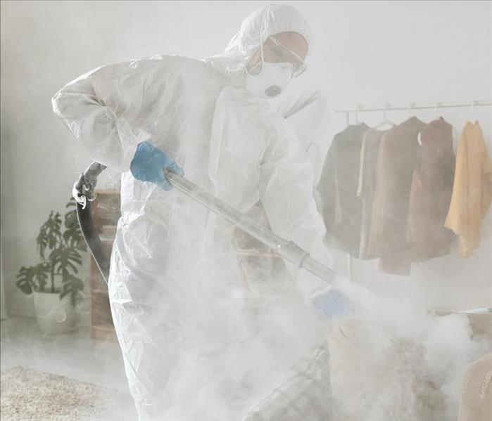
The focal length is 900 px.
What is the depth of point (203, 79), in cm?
310.9
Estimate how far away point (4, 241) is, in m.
4.473
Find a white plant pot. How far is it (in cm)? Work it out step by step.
Location: (55, 313)
Edge pixels: (34, 292), (72, 331)
Span in the image = √((72 - 34)² + (331 - 292)²) = 54 px
Physical span ≈ 25.4 cm
Depth = focal length × physical span / span in the image = 900 × 25.4 / 54 = 423.3 cm
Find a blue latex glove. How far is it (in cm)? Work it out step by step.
Location: (153, 165)
Edge pixels: (135, 154), (183, 175)
Span in the image = √((183 - 135)² + (175 - 154)²) = 52 px
Physical span ≈ 17.3 cm
Depth = focal length × physical span / span in the image = 900 × 17.3 / 52 = 299.4 cm
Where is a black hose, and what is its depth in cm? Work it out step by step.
Location: (86, 217)
Edge pixels: (89, 165), (106, 283)
Span in the image = √((106 - 89)² + (283 - 165)²) = 119 px
Physical span ≈ 44.6 cm
Depth = focal length × physical span / span in the image = 900 × 44.6 / 119 = 337.3 cm
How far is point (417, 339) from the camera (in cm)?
267.2
